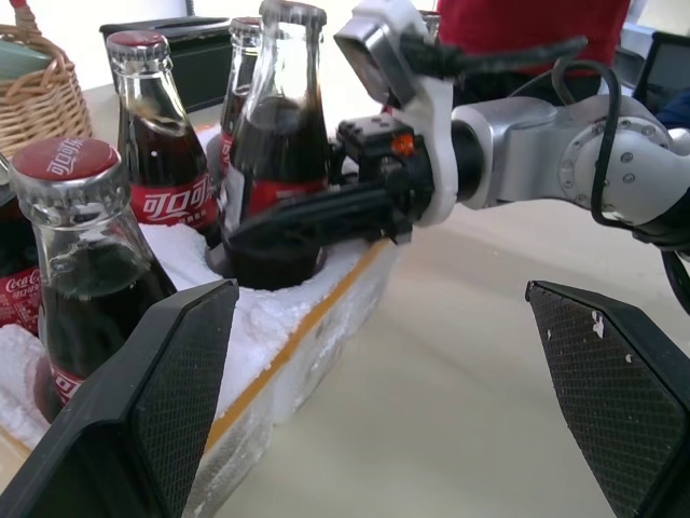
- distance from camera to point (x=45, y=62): 40 cm.
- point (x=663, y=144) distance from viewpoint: 22 cm.
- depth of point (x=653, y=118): 23 cm.
